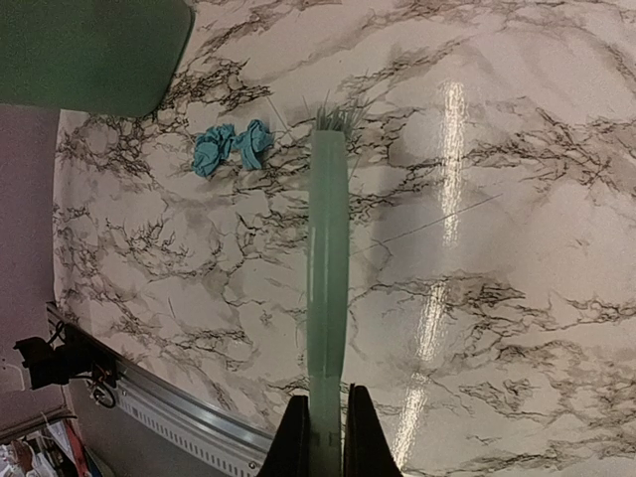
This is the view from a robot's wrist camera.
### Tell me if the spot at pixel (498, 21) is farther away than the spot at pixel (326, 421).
yes

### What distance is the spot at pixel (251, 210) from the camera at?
It's 35.2 centimeters away.

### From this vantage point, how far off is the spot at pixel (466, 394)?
Its depth is about 26.7 centimeters.

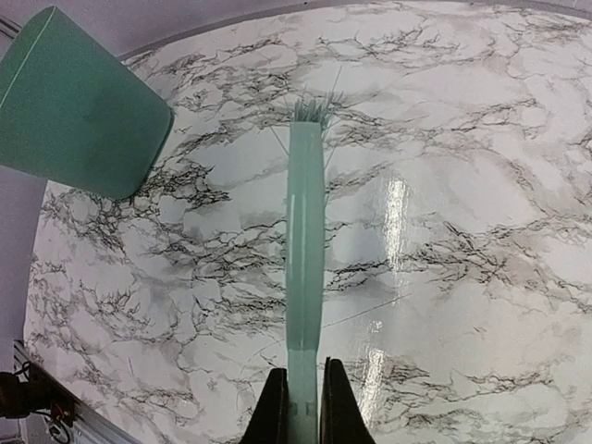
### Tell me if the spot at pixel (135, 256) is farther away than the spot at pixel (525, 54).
yes

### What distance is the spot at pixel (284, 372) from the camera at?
It's 8.4 centimeters away.

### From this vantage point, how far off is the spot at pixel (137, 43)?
Its depth is about 58.8 centimeters.

